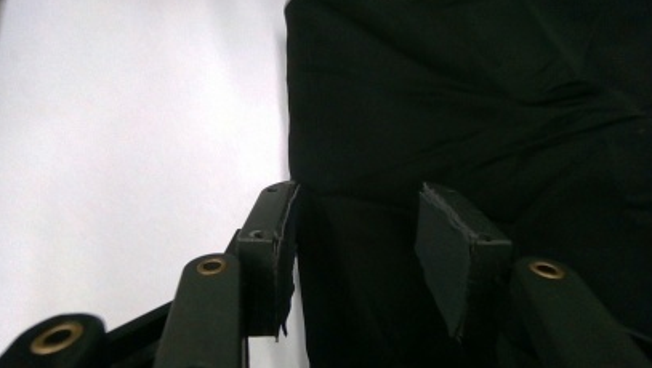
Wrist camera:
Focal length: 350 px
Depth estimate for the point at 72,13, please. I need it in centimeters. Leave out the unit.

19.1

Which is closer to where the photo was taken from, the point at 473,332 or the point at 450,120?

point at 473,332

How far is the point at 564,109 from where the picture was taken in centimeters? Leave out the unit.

11.9

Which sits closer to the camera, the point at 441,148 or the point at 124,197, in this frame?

point at 441,148

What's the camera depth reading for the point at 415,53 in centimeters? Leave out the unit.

13.8

